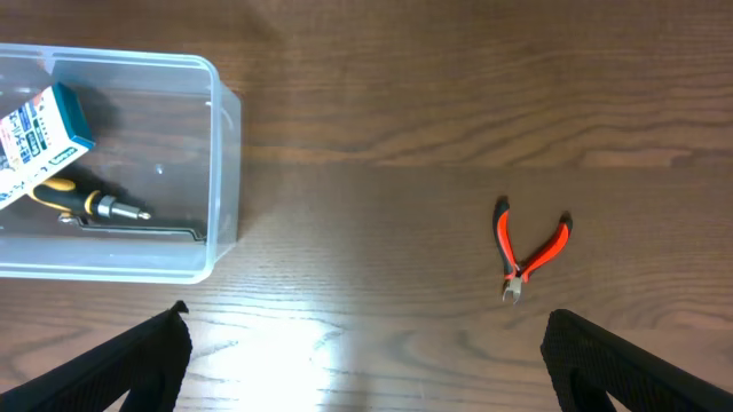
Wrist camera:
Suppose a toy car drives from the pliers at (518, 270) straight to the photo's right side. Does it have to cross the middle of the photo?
No
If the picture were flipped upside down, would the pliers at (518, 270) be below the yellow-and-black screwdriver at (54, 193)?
No
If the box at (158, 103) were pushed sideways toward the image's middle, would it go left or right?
Right
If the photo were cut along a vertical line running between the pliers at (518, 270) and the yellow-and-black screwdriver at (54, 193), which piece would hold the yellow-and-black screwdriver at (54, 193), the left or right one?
Left
